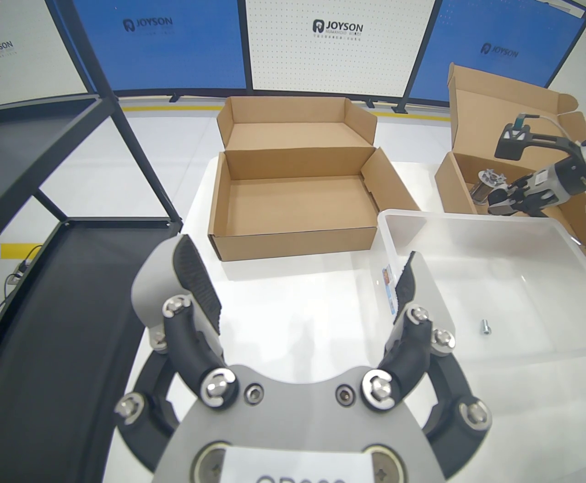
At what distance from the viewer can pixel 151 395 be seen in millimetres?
71

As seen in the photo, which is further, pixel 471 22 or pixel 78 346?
pixel 471 22

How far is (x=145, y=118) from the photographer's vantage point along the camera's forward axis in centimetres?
182.7

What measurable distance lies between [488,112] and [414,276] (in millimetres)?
654

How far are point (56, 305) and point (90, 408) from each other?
0.266 meters

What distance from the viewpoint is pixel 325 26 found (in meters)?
1.469

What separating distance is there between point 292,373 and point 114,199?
148.0 cm

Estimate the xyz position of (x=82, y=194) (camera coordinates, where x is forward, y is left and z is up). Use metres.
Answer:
(1.253, 1.249, 0.293)

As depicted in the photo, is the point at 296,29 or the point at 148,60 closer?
the point at 296,29

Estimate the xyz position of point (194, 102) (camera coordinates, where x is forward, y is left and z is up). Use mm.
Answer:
(2008, 898, 1327)

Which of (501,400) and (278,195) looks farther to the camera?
(278,195)

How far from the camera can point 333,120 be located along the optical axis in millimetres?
581

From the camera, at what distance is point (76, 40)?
30.1cm

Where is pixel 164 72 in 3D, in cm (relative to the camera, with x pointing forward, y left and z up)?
(176.3, 106.5, 144.6)

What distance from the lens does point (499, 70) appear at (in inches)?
65.32

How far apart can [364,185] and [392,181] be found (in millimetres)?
83

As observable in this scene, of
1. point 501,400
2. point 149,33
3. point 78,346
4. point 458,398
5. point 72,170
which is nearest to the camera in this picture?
point 458,398

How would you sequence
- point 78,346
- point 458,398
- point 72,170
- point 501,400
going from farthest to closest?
point 72,170
point 78,346
point 501,400
point 458,398

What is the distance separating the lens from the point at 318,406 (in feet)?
0.189

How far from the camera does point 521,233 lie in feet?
1.077

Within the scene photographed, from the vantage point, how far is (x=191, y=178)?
54.47 inches

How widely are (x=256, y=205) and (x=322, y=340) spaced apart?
261 mm

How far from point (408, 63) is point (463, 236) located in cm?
205.7
